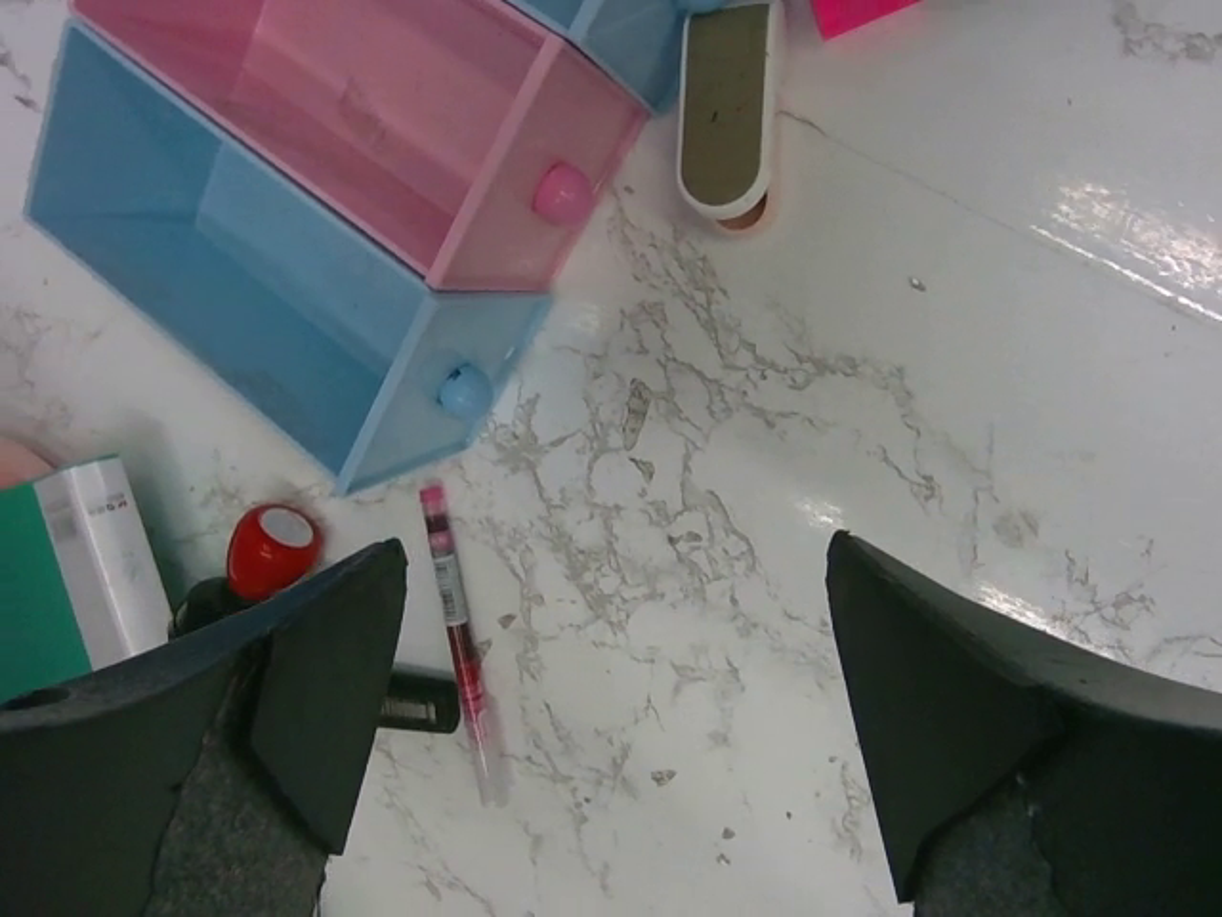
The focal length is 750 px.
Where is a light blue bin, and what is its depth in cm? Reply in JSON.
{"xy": [325, 333], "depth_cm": 31.4}
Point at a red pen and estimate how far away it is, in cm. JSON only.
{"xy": [478, 711], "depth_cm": 31.9}
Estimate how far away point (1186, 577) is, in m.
0.229
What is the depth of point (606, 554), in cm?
29.5
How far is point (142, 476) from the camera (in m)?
0.372
